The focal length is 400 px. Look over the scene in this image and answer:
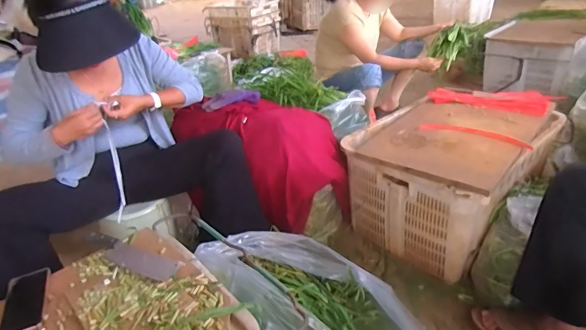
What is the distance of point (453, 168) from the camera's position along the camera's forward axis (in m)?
1.073

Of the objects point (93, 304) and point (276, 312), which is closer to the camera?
point (93, 304)

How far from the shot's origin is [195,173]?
1.245 m

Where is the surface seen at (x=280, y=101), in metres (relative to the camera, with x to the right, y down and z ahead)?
(-0.054, -0.262, 1.609)

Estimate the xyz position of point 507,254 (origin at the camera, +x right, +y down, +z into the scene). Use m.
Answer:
(0.549, 0.229, 1.088)

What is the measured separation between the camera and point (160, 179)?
4.174 ft

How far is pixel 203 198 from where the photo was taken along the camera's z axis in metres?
1.290

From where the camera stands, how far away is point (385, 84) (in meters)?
2.179

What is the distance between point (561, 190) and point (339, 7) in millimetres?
1271

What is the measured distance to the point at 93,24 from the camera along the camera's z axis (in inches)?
35.18

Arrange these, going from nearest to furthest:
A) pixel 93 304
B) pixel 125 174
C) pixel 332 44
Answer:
pixel 93 304 < pixel 125 174 < pixel 332 44

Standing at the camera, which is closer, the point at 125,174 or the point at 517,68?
the point at 125,174

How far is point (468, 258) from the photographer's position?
3.936 feet

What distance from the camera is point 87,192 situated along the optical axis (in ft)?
3.823

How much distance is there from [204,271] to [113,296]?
179 mm

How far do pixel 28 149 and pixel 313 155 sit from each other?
2.597 ft

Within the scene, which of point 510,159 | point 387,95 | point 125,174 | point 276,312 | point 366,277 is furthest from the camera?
point 387,95

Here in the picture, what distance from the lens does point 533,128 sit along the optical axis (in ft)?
4.155

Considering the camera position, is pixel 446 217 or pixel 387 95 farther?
pixel 387 95

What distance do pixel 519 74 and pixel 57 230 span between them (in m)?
2.405

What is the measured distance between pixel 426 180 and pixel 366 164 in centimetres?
22.2

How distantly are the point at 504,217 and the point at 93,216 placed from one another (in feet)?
3.929

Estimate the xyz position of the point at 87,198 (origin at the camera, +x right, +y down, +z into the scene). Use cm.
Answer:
(-63.1, 10.2, 116.7)
